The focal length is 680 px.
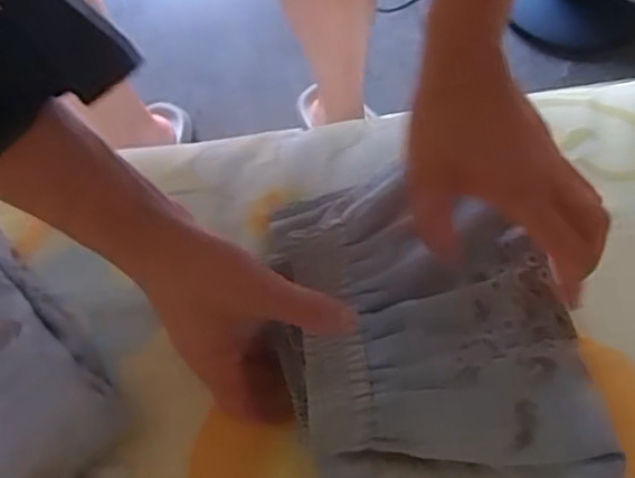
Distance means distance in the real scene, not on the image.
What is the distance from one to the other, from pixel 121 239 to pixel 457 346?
0.208 metres

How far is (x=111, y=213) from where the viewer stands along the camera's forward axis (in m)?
0.354

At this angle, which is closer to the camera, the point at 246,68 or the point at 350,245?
the point at 350,245

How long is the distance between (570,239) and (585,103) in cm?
20.6

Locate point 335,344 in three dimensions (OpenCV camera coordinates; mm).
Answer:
(12, 66, 423)

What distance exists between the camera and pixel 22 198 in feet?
1.115

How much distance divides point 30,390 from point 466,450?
0.277 metres

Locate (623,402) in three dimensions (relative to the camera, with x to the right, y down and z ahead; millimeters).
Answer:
(206, 110, 438)

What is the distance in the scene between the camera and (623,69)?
103.8 centimetres

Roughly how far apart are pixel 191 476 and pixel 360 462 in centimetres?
12.2

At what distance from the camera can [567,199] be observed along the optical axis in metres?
0.376

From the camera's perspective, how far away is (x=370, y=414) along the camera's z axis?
0.405 metres

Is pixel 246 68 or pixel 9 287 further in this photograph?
pixel 246 68

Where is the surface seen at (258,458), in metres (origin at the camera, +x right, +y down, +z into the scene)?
(-0.039, 0.149, 0.461)

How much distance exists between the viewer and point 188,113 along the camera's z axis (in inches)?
41.32

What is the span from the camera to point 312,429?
1.330 ft

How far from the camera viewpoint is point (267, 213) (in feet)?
1.699

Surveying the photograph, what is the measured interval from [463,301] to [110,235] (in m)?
0.213

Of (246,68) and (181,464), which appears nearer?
(181,464)

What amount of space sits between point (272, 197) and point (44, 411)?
0.700 feet

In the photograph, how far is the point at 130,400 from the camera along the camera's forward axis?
1.566 feet
